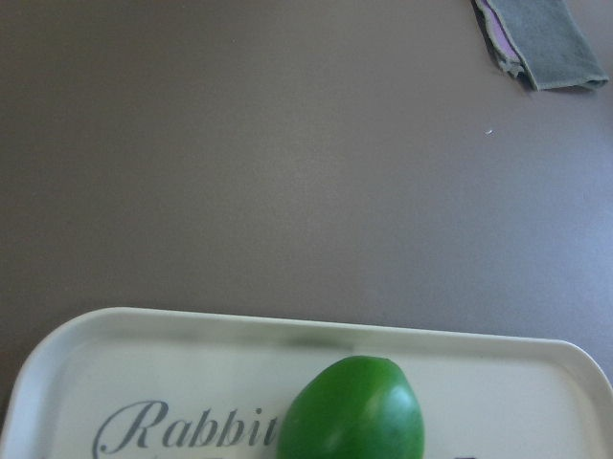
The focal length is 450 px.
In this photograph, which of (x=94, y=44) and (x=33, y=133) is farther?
(x=94, y=44)

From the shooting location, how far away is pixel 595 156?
387 mm

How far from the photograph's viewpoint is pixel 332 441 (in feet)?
0.527

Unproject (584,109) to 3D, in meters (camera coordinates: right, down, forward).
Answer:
(0.259, -0.115, 0.414)

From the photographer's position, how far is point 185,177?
0.237 m

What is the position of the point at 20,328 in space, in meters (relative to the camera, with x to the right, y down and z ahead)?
(-0.117, 0.039, 0.181)

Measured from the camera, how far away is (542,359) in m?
0.267

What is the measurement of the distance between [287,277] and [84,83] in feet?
0.493

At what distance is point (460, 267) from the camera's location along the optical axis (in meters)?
0.279

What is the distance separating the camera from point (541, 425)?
0.821 feet

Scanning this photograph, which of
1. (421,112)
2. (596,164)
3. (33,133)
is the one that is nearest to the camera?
(33,133)

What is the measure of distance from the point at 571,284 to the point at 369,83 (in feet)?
0.656

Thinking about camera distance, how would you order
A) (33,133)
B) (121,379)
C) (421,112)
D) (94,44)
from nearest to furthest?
(121,379)
(33,133)
(94,44)
(421,112)

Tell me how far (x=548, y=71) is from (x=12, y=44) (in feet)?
1.353

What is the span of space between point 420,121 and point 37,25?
24.5cm

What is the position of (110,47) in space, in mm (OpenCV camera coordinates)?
(-112, -105, 253)

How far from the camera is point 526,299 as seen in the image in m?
0.288

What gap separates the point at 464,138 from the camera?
1.090ft

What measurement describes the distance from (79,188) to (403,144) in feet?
0.664

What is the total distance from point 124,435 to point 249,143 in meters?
0.162

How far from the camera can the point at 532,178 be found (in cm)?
34.2

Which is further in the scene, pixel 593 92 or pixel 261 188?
pixel 593 92

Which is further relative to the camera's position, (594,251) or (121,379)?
(594,251)
